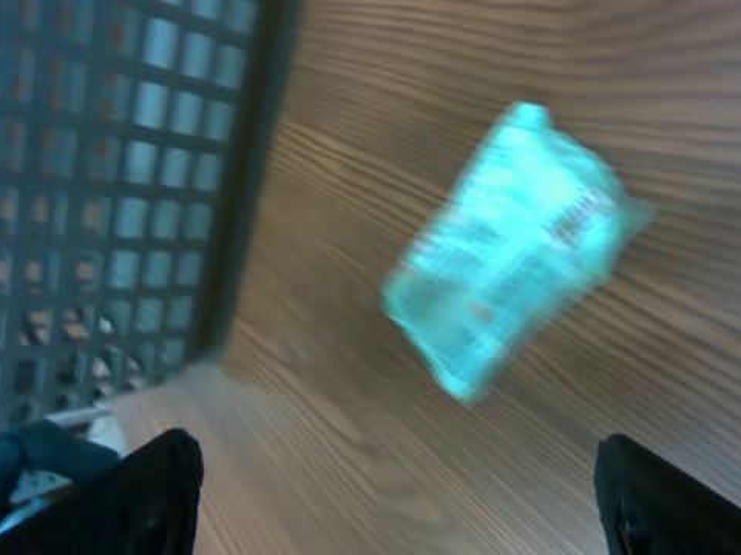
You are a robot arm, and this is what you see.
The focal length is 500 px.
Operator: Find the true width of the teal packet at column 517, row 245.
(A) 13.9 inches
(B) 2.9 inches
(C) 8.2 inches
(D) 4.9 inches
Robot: (B)
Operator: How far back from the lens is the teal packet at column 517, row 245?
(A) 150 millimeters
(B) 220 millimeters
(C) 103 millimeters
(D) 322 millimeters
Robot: (B)
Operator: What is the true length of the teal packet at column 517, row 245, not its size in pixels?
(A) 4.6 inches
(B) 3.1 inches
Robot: (A)
